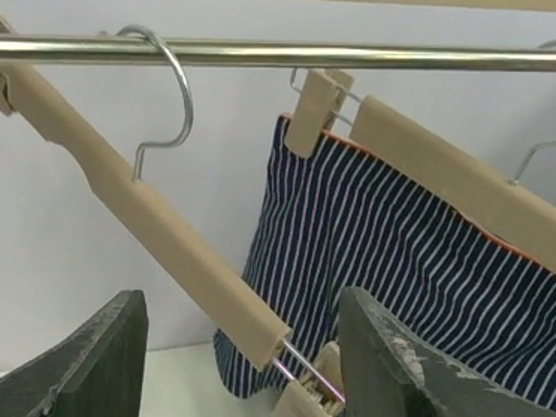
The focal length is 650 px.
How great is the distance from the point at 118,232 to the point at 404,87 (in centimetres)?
32.4

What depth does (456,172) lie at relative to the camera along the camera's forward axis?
1.142ft

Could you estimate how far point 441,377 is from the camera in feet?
0.303

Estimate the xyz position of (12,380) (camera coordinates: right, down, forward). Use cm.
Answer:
(-3.7, 2.4, 8.8)

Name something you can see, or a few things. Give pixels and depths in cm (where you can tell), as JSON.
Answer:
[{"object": "dark navy striped boxer shorts", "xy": [444, 292], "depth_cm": 37.6}, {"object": "empty wooden clip hanger", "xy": [160, 224]}]

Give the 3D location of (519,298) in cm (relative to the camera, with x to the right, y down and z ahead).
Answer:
(12.9, 4.8, 35.1)

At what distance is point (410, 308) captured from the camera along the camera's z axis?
15.67 inches

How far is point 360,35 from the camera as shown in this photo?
1.981 ft

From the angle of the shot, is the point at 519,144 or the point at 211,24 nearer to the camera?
the point at 211,24

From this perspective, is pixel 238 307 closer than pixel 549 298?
Yes

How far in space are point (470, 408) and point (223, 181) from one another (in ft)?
1.909

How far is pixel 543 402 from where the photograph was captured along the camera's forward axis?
35.1 centimetres

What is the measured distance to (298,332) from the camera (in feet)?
1.509

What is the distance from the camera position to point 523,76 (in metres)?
0.703

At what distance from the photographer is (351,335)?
128mm

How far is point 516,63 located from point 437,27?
14.47 inches

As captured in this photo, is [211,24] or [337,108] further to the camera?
[211,24]

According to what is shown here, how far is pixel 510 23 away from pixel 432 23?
3.53 inches
